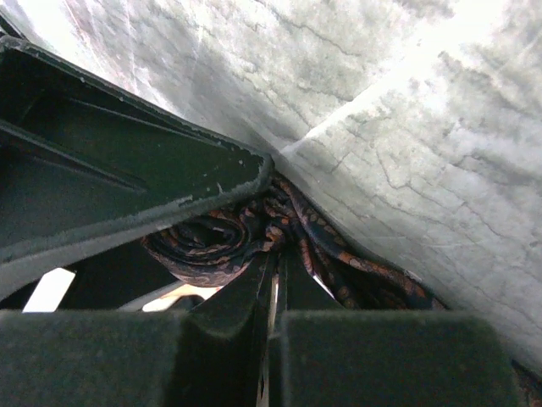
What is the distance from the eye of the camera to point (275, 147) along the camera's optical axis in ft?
0.38

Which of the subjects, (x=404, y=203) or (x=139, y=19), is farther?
(x=139, y=19)

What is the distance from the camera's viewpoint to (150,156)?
11.2 centimetres

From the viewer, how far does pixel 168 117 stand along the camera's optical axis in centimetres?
11.3

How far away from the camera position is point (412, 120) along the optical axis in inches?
2.48

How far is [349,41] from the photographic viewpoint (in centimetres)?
6.2

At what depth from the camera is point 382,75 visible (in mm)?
61

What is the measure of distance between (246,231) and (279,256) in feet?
0.08

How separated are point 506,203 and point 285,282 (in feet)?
0.18

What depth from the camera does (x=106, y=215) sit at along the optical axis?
104mm

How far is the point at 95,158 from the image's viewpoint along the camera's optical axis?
110 millimetres

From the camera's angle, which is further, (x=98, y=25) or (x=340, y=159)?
(x=98, y=25)

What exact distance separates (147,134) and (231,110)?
2.8cm

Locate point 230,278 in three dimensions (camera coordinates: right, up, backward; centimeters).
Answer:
(-1.6, -3.1, -15.3)

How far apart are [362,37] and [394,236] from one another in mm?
53

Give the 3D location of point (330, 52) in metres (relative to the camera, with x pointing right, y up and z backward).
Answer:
(0.011, 0.028, -0.068)
